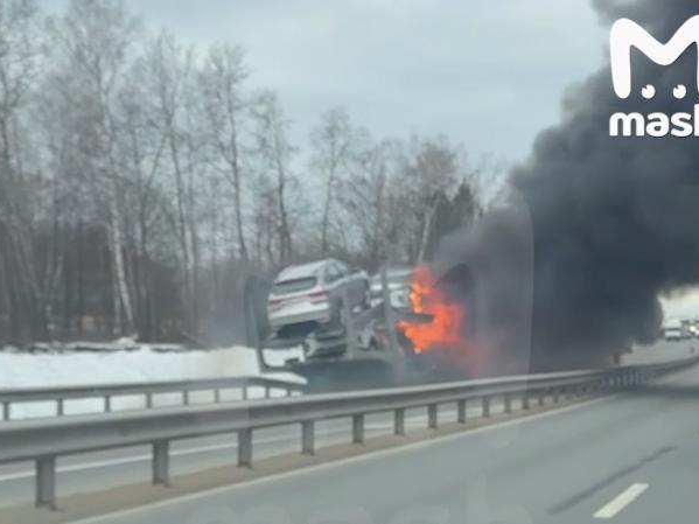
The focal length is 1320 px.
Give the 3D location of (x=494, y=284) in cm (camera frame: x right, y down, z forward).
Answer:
(409, 63, 3729)

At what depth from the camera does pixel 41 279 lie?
1952 inches

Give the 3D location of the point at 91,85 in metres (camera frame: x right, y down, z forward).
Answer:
(-9.06, -6.19, 46.42)

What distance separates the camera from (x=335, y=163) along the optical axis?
226ft

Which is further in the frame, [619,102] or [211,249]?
[211,249]

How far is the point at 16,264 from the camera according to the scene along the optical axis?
1827 inches

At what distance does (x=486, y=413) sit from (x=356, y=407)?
7.24 m

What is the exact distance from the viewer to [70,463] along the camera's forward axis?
16347 millimetres

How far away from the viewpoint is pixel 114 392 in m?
24.9

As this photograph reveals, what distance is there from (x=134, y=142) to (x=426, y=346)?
2216 centimetres

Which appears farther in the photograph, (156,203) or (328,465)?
(156,203)

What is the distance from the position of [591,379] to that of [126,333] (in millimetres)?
21989

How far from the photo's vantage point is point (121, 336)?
48.5 meters

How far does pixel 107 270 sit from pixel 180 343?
11.6 meters

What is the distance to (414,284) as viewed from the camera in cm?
3109

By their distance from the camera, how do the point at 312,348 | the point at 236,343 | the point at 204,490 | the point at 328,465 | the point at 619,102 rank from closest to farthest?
1. the point at 204,490
2. the point at 328,465
3. the point at 312,348
4. the point at 236,343
5. the point at 619,102

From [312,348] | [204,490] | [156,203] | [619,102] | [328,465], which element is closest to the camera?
[204,490]

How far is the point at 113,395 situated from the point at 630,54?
24.2m

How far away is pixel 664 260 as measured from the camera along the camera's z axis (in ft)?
141

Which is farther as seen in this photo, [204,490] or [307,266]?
[307,266]

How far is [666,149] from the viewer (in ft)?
136

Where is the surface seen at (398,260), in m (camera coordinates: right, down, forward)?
(1.47, -0.04, 39.65)

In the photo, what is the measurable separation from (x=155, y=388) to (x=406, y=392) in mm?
8471
